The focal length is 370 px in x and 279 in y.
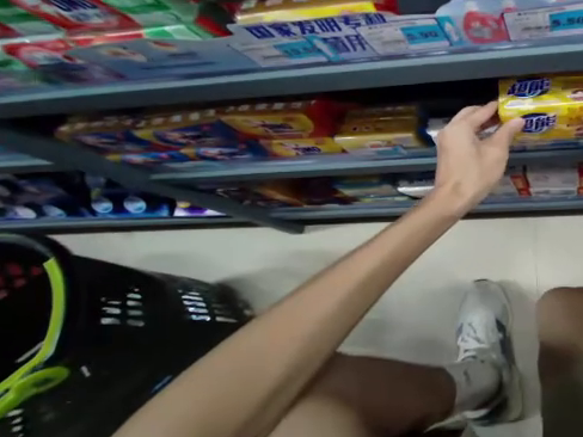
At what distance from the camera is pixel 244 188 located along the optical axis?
855 millimetres

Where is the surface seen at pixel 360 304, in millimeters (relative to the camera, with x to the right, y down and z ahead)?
(44, 82, 299)

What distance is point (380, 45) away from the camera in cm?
30.5

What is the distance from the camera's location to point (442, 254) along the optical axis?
2.515 ft

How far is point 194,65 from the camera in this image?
428mm

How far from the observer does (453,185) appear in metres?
0.308

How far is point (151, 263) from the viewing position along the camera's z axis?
1345mm

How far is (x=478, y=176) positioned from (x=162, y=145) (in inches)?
18.82

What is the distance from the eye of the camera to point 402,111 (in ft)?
1.640

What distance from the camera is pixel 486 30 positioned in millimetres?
243

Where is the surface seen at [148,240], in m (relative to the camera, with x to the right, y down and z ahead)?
(-0.332, 0.062, 1.402)

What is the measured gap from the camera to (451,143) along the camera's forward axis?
320 mm

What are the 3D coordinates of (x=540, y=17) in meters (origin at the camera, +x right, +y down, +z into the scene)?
(0.151, -0.191, 0.206)
